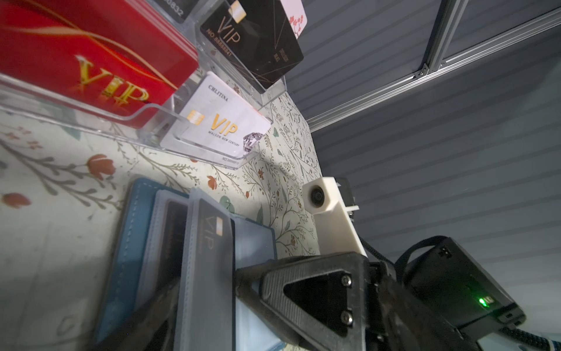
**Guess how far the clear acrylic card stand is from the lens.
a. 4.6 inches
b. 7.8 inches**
a

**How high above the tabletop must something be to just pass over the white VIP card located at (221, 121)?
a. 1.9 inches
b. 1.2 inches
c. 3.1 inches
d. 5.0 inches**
a

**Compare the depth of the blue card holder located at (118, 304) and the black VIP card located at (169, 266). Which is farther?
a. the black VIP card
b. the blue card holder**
a

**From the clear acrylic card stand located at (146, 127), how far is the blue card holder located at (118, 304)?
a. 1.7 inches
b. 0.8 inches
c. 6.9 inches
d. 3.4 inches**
d

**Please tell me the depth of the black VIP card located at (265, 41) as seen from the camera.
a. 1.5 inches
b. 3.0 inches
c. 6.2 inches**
c

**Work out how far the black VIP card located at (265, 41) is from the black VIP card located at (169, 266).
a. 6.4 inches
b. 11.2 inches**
a

